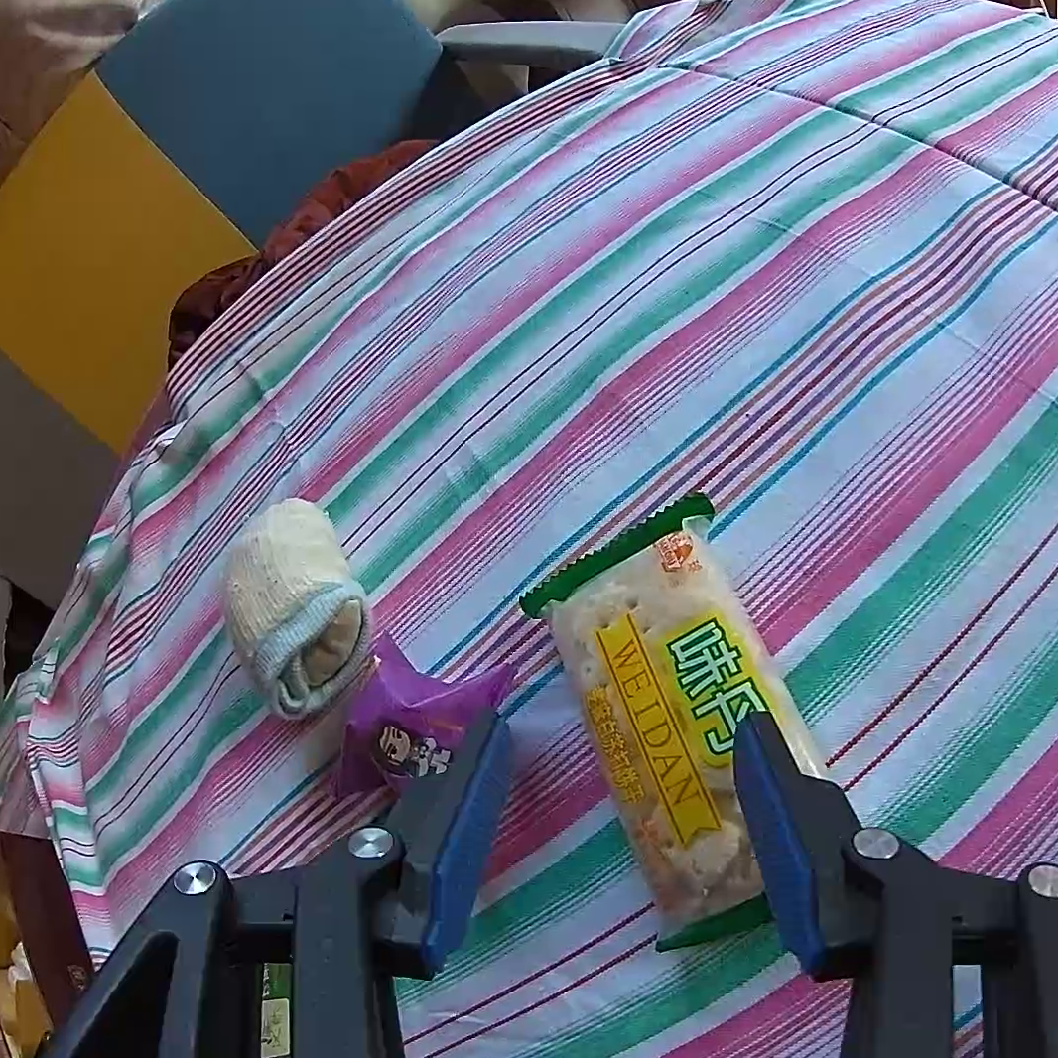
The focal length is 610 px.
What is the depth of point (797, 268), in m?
0.20
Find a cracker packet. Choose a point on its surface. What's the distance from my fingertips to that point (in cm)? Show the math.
Where the fingertips would meet: pixel (626, 730), depth ≈ 12.9 cm
Cracker packet: pixel (659, 646), depth ≈ 14.5 cm
Ahead = object depth - fingertip depth = 14.5 - 12.9 = 1.6 cm
Right of the fingertips ≈ 0.8 cm
Down from the fingertips ≈ -1.6 cm
Total distance = √(ahead² + right² + down²) = √(1.6² + 0.8² + (-1.6)²) = 2.4 cm
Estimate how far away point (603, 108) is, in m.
0.30
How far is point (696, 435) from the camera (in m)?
0.19
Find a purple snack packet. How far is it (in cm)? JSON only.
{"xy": [411, 718], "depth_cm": 16.9}
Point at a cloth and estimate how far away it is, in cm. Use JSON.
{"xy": [1028, 372], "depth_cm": 15.2}
